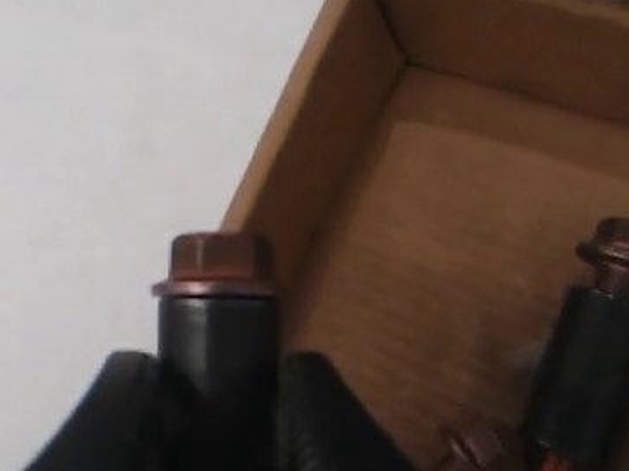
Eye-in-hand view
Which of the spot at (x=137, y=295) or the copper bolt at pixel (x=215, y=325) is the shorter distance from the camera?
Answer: The copper bolt at pixel (x=215, y=325)
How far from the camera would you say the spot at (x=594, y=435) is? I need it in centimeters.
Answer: Approximately 18.0 cm
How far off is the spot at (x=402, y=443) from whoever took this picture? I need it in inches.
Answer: Approximately 7.7 in
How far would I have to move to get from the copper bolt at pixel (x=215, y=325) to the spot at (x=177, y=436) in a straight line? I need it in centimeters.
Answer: Approximately 1.4 cm
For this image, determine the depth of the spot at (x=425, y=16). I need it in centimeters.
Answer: Approximately 20.1 cm
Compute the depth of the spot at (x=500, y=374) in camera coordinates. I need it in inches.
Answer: Approximately 7.8 in
